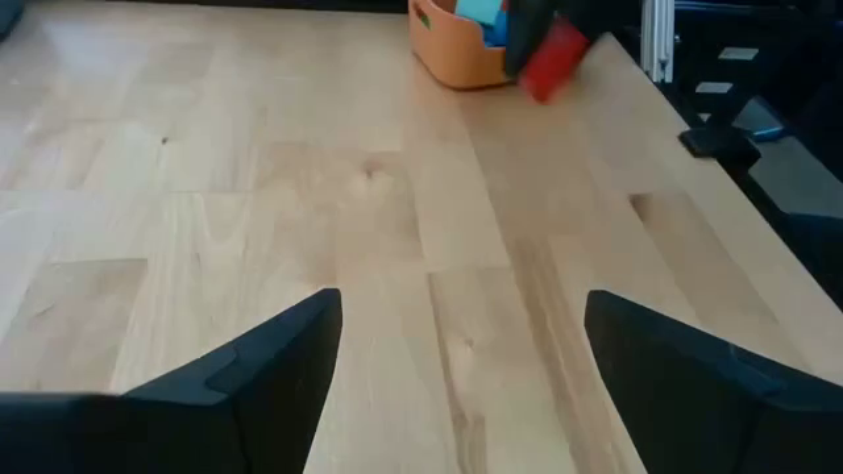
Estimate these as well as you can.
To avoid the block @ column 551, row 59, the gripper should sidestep left.
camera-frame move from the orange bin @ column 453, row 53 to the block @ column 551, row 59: 4.2cm to the right, 4.8cm down and 10.0cm back
